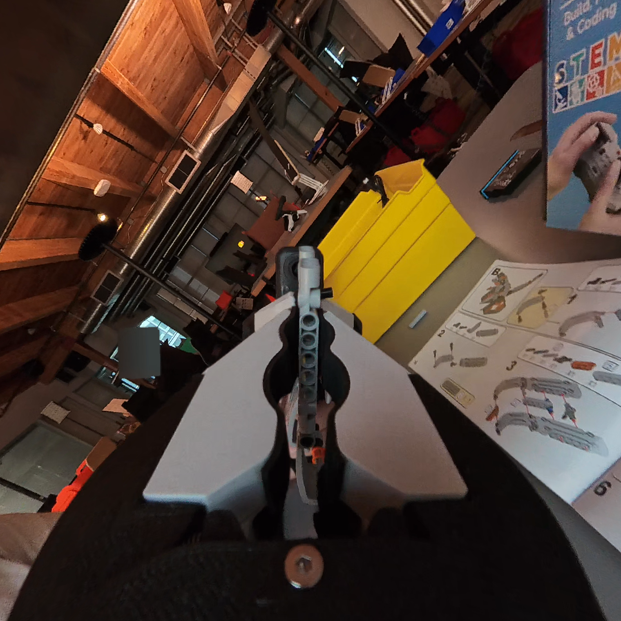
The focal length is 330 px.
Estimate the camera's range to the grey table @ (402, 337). 35.9 centimetres.
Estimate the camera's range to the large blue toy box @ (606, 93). 16.9 centimetres.
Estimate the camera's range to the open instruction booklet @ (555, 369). 17.3 centimetres.
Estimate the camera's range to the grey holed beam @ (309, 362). 12.8 centimetres.
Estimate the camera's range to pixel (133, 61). 453.0 centimetres.
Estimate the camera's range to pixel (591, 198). 18.9 centimetres.
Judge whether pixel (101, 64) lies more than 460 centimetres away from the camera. No.
